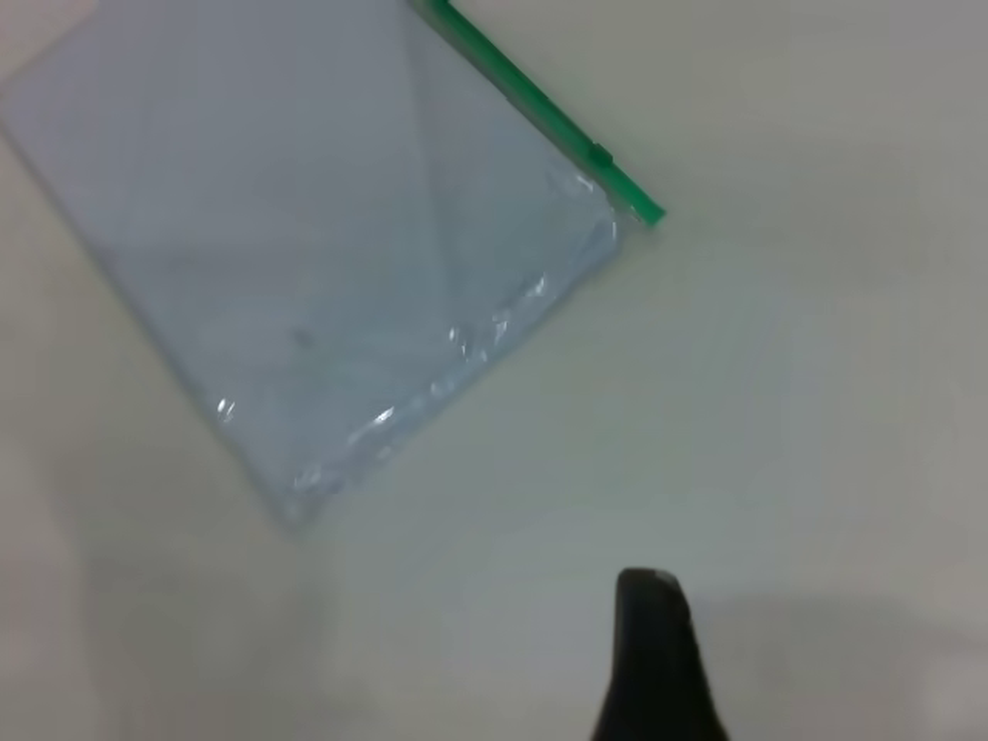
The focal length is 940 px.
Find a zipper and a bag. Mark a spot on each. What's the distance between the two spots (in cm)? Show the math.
Zipper: at (533, 101), depth ≈ 45.1 cm
Bag: at (309, 232), depth ≈ 45.4 cm
Gap across the image ≈ 12.4 cm
Depth gap = 45.4 - 45.1 = 0.3 cm
Distance = √(gap across the image² + depth gap²) = √(12.4² + 0.3²) = 12.4 cm
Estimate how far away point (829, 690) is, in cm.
37.2
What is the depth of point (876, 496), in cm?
38.7
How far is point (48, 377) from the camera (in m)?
0.462
